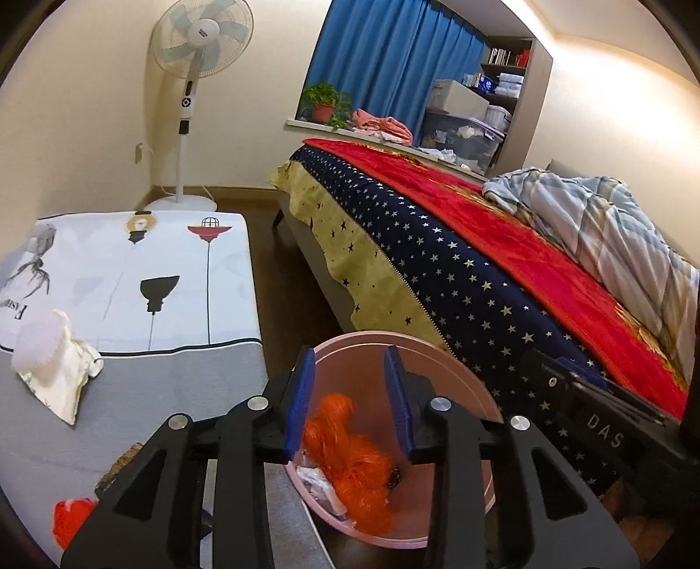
**Would you say the point at 266,84 is behind the pink bin at 455,376, depth-wise, from the camera's view? (yes/no)**
Yes

**How far do you reckon the pink bin at 455,376 is from the standing fan at 192,79?**
About 137.2 centimeters

**How much depth separates the standing fan at 192,79 from the point at 188,138?**
About 30.8 centimeters

**In the actual world, the table at 145,262 is how far from the point at 407,121?**
About 245.5 centimeters

**How far do you reckon the point at 455,303 is from the point at 298,157?**
About 86.8 centimeters

**Camera-to-point at 211,449 range?**
About 6.2 centimeters

**Which is farther from the spot the photo was taken from, the table at 145,262 or the point at 407,121?**
The point at 407,121

